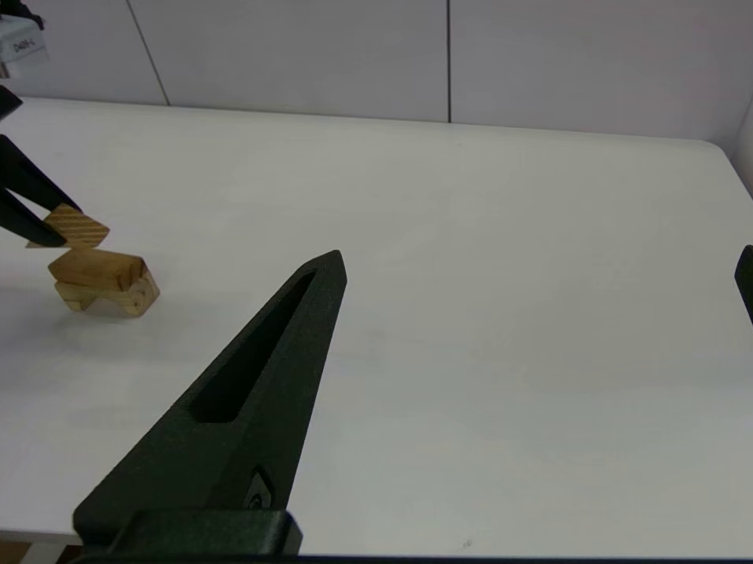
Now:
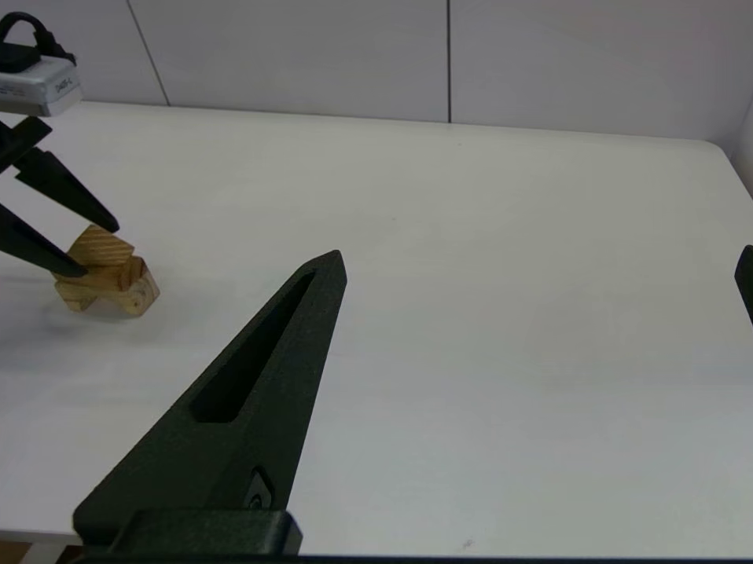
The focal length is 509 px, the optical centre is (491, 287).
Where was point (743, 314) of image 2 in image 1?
[744, 314]
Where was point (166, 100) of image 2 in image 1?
[166, 101]
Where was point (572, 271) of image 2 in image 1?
[573, 271]
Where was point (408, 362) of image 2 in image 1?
[409, 363]
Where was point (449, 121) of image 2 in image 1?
[449, 121]
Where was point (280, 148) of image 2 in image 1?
[279, 148]
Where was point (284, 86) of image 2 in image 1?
[284, 86]
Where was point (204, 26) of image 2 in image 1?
[203, 26]
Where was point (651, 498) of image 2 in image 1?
[652, 499]
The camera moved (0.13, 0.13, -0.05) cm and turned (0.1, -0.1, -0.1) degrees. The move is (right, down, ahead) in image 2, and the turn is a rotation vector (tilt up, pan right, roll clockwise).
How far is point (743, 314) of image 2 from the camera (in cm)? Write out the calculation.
In image 1: (744, 314)
Lens distortion: small
Corrected for the turn = (744, 314) rotated by (-0.1, 0.1, 0.1) degrees = (745, 315)
Parallax in x = 745 - 743 = 2 px, too small to triangulate
Estimated depth ~ 45.1 cm
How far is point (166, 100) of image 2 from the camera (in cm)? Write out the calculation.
In image 1: (166, 101)
Lens distortion: small
Corrected for the turn = (166, 101) rotated by (-0.1, 0.1, 0.1) degrees = (168, 102)
Parallax in x = 168 - 166 = 2 px, too small to triangulate
Estimated depth ~ 72.0 cm
